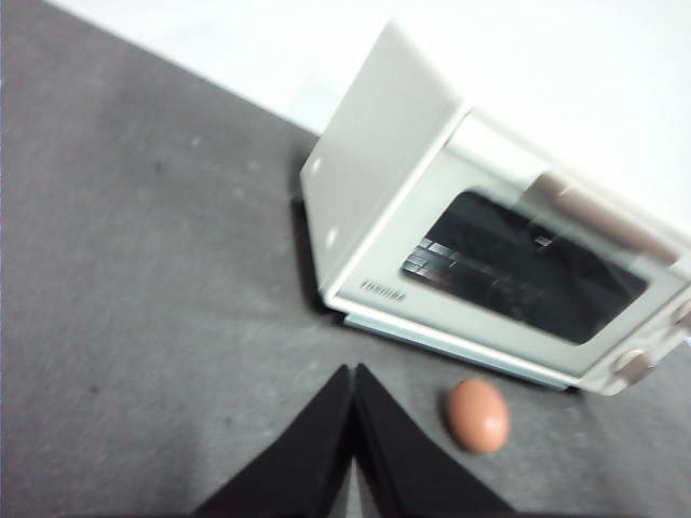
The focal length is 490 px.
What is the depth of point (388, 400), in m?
0.098
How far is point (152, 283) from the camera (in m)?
0.335
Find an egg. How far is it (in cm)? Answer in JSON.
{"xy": [478, 412], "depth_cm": 37.4}
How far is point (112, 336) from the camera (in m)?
0.287
